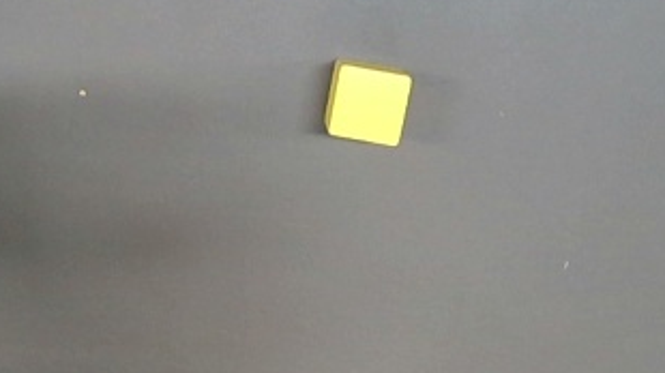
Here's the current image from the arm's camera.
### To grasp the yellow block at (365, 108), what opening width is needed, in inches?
2.1 inches

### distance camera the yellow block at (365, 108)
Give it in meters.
0.572 meters

